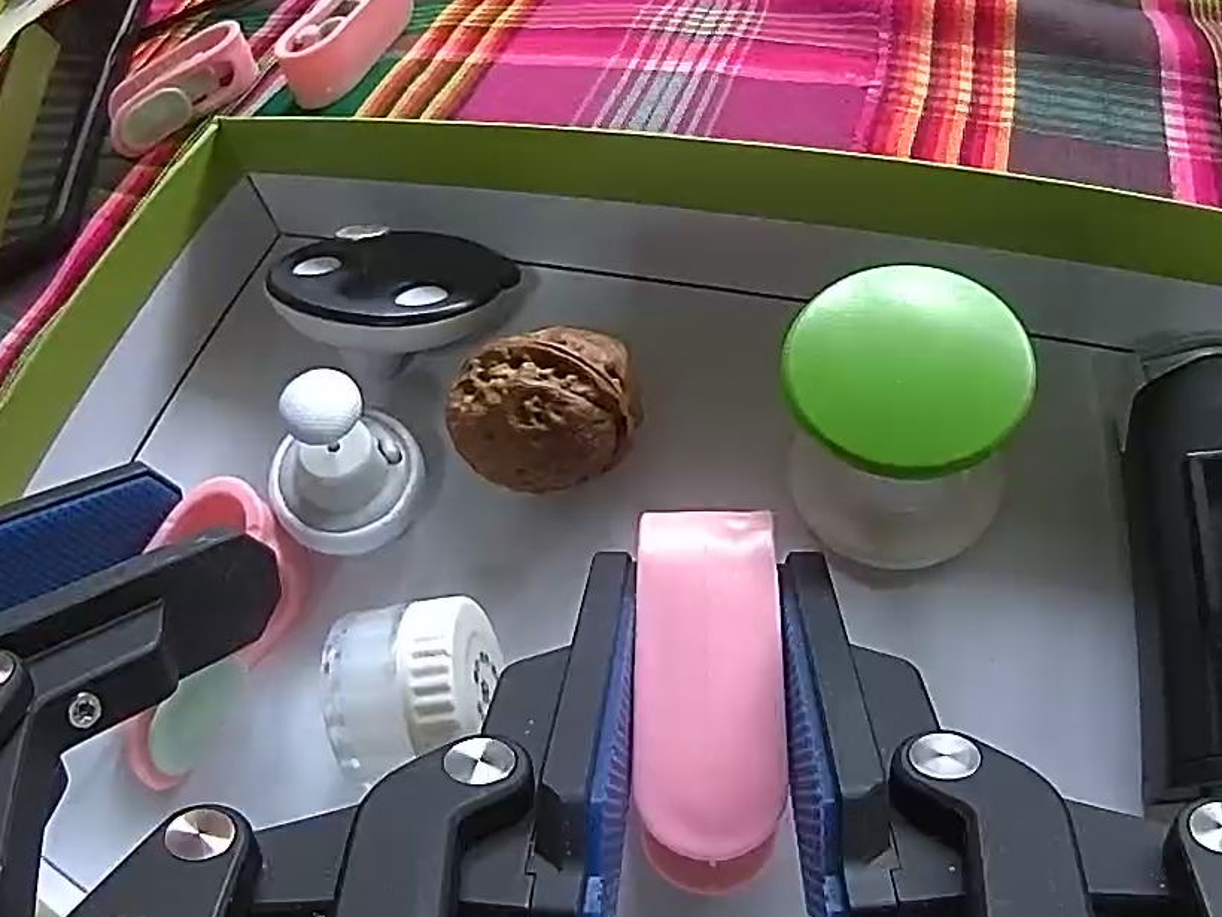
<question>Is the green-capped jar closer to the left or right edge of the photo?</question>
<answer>right</answer>
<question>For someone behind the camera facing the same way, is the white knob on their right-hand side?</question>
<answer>no</answer>
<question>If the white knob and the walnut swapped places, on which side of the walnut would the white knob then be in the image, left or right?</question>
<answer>right</answer>
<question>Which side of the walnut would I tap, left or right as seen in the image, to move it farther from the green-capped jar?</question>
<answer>right</answer>
